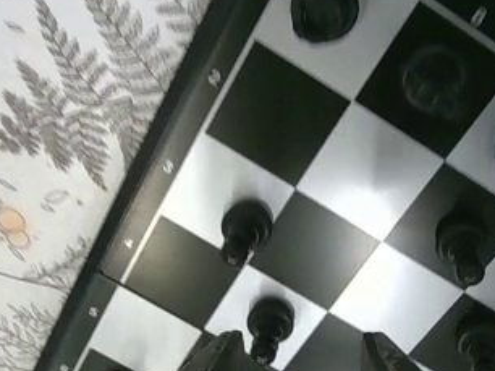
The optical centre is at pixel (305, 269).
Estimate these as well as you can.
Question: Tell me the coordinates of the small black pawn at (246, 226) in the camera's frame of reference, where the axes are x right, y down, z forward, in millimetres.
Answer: -18, -13, 192

